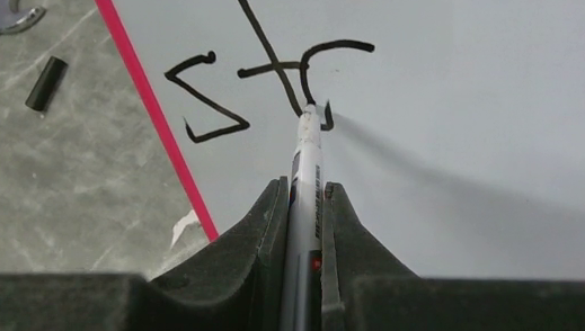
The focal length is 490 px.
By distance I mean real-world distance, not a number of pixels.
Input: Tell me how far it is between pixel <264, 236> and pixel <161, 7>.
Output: 0.11 metres
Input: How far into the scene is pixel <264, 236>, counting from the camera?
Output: 0.10 metres
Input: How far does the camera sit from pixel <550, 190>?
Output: 0.20 metres
